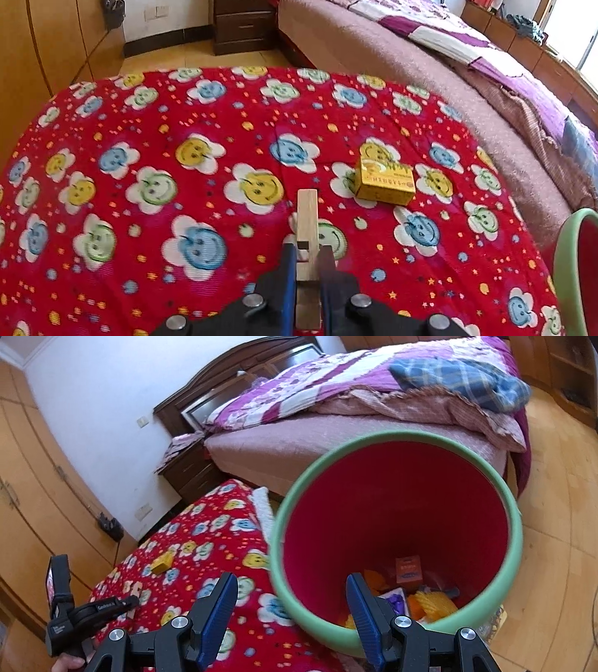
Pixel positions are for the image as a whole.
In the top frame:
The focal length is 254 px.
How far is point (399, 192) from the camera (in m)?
0.166
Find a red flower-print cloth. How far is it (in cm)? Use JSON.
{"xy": [148, 112], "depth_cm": 19.4}
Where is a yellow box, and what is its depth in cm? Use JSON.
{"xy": [385, 178], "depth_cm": 16.8}
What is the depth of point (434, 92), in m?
0.616
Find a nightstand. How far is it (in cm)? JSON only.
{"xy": [243, 13], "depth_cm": 123.6}
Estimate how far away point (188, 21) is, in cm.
135.2
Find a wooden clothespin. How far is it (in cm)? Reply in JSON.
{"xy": [306, 219], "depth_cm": 13.2}
